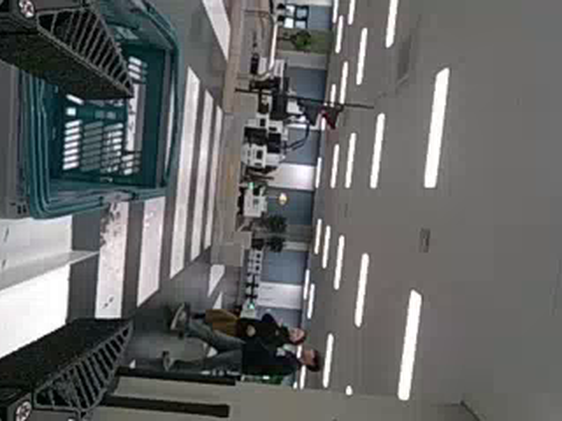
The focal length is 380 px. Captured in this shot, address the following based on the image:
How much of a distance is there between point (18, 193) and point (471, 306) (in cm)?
340.5

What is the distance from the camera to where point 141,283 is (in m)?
3.159

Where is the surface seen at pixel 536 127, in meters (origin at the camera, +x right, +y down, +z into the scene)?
(1.686, -0.551, 2.511)

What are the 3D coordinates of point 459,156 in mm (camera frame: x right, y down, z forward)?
(1666, -501, 3566)

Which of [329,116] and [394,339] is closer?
[394,339]

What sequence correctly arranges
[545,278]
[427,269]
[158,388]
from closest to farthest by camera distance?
[545,278], [158,388], [427,269]

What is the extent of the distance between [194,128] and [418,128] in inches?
107.28

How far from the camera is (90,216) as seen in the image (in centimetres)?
216.2

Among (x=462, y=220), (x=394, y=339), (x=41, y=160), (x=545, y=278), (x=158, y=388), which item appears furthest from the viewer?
(x=394, y=339)

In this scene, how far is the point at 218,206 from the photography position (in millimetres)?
6777

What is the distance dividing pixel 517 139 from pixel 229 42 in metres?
4.845

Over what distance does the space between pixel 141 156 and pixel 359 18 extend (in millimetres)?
10298

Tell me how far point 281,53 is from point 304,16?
134.8 centimetres

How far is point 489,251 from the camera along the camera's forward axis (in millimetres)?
2911

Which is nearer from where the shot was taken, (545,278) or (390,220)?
(545,278)

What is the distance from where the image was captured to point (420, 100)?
4758 millimetres

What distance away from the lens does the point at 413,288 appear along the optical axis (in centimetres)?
432.8

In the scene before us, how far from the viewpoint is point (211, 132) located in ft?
17.975

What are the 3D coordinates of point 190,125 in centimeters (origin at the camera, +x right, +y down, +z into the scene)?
(-101.9, -96.1, 427.6)

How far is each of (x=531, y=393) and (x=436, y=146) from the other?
2.531 meters

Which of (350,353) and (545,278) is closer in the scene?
(545,278)

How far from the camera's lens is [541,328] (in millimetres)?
2273

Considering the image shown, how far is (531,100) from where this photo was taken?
259.3 cm
